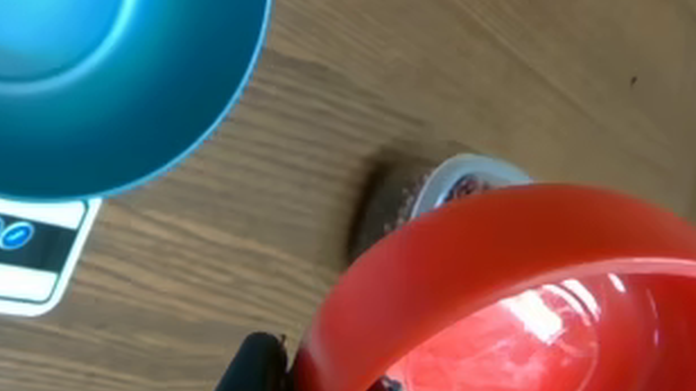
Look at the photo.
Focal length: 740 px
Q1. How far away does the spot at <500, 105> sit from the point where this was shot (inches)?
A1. ~23.7 inches

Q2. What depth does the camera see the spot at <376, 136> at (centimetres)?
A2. ~51.0 centimetres

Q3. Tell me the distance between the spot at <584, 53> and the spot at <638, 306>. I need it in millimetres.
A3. ~603 millimetres

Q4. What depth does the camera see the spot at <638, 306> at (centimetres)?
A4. ~11.6 centimetres

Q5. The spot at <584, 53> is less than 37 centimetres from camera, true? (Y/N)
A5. N

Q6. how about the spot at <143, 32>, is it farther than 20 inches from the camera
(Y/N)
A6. N

